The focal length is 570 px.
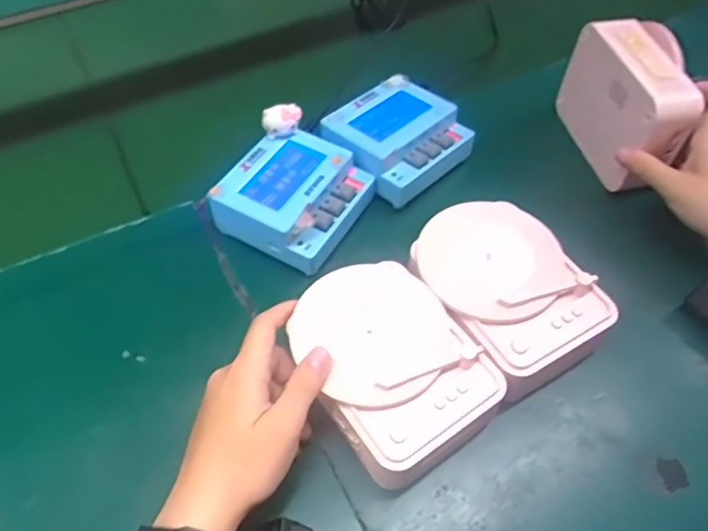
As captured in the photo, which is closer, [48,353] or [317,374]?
[317,374]

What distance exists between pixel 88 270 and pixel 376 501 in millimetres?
286

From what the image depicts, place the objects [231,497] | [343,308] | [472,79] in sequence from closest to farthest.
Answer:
[231,497] → [343,308] → [472,79]

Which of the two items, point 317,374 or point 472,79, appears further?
point 472,79

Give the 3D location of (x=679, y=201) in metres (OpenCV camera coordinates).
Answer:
(0.248, -0.049, 0.437)

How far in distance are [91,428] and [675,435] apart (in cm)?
39.0

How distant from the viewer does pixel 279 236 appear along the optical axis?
43.1 centimetres

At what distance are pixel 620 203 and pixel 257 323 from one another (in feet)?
1.082

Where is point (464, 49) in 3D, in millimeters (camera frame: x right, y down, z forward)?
(133, -258, 680)

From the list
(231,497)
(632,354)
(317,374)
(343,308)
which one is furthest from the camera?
(632,354)

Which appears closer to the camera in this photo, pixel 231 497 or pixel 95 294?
pixel 231 497

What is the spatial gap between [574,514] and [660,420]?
0.304ft

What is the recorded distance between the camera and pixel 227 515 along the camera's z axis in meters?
0.307

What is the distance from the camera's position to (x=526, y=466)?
1.213ft

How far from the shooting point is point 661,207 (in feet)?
1.474

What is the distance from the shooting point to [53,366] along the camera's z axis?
407mm

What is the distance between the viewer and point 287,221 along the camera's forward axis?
1.406 feet

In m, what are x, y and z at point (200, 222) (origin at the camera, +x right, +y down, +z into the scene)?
(-0.131, -0.037, 0.483)

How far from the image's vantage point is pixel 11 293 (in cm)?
43.9

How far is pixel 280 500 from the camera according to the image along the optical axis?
1.175 ft

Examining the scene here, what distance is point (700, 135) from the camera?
439 millimetres

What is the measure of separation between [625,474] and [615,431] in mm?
28
